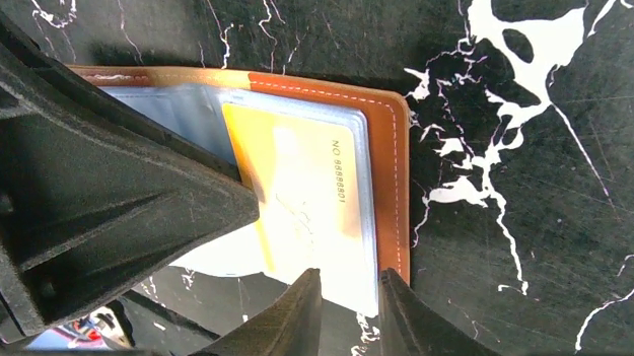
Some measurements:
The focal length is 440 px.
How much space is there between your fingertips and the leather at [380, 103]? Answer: About 57 millimetres
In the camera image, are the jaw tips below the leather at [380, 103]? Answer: Yes
